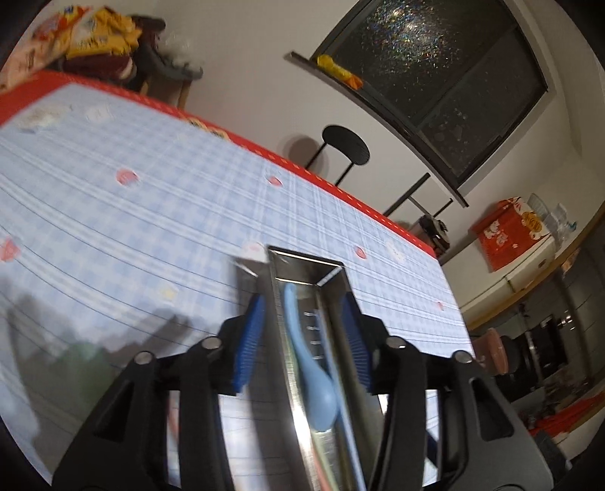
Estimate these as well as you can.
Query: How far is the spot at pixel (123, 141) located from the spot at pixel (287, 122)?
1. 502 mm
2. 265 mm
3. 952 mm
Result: 3
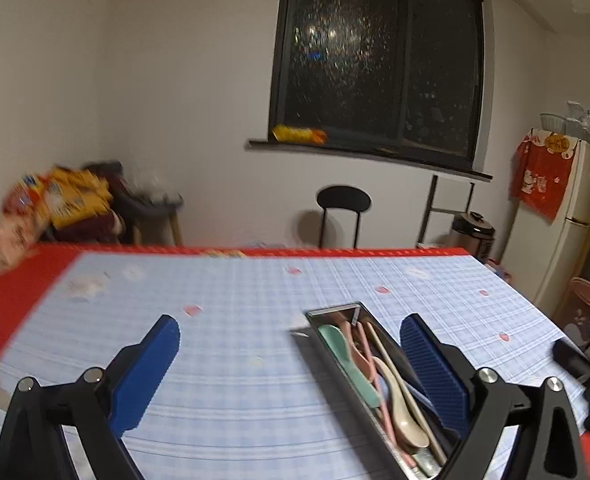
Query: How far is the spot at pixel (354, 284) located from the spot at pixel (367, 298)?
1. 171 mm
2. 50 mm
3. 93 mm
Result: 2
